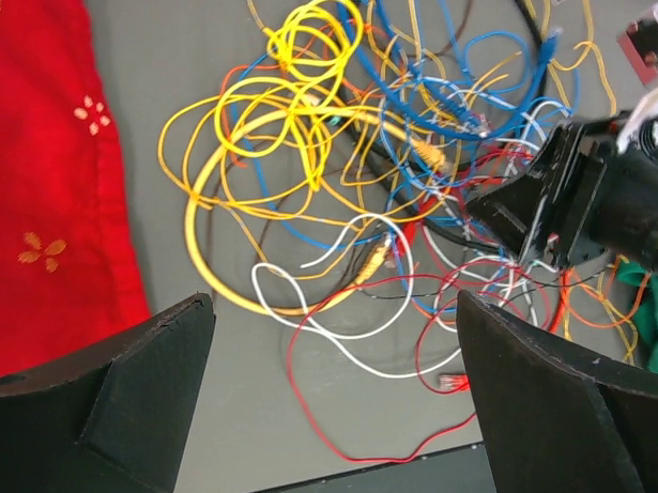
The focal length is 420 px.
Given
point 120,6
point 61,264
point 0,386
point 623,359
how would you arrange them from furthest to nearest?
point 623,359 > point 120,6 > point 61,264 > point 0,386

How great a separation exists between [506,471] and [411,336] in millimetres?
260

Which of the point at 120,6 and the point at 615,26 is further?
the point at 615,26

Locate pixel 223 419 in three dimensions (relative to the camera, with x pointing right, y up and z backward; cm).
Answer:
(-7.8, -12.7, -30.5)

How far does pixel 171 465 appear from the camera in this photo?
111 millimetres

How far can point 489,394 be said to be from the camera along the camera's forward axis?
0.116 m

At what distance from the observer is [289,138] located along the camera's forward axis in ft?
1.076

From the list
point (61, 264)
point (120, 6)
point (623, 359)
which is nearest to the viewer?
point (61, 264)

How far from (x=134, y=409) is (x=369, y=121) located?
29.2 centimetres

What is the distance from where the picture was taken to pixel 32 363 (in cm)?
22.4

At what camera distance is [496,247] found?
15.26 inches

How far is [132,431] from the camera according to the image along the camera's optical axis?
0.090 meters

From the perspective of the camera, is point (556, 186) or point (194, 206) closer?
point (556, 186)

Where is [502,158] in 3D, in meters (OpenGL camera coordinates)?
(0.168, 0.085, -0.403)

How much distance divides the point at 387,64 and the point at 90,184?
10.02 inches

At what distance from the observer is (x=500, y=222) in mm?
312

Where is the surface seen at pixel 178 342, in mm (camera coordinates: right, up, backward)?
(-42, -27, -116)

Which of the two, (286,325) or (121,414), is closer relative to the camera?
(121,414)

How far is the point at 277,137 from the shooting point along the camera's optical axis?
32.3 cm

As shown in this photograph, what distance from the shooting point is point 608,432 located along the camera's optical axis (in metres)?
0.065

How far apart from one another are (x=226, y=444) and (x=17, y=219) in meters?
0.202

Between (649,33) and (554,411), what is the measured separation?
0.231 meters

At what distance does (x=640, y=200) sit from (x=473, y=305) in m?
0.168
